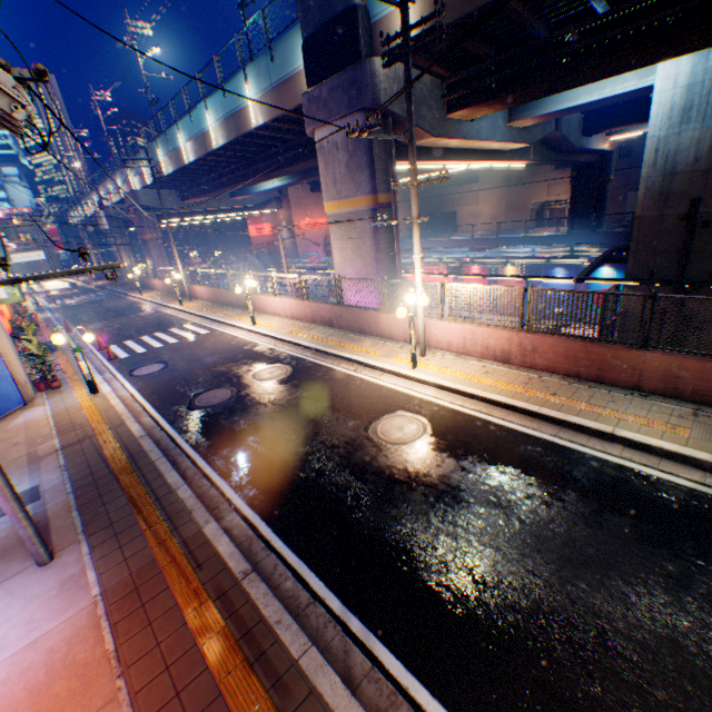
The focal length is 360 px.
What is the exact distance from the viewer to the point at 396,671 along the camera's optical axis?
390cm

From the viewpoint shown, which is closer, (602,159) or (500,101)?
(500,101)

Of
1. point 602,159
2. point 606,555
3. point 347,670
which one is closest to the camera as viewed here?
point 347,670

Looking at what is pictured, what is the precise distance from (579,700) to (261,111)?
880 inches

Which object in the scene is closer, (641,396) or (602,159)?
(641,396)

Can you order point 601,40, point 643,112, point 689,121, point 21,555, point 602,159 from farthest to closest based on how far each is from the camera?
point 602,159, point 643,112, point 689,121, point 601,40, point 21,555

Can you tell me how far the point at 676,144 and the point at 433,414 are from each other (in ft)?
50.8

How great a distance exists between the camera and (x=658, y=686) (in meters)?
3.52

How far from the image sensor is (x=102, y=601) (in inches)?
191

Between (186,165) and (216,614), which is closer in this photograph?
(216,614)

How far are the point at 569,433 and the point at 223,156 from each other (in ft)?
90.5

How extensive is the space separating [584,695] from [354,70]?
16.0 metres

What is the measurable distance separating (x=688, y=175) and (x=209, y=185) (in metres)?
31.8

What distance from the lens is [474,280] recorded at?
115 feet

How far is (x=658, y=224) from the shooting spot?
1519 cm

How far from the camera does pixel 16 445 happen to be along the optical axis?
9180mm

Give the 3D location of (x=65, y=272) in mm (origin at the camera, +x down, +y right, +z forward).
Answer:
(-1195, -4140, 5066)

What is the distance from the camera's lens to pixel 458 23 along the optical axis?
11.1 meters

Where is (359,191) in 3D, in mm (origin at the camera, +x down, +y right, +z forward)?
(-6468, 153, 14031)

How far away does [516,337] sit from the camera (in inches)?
381

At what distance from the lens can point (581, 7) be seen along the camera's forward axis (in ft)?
34.6

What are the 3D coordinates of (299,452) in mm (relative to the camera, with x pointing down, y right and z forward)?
(2117, -1236, 7832)

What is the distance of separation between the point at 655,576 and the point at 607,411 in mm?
3777
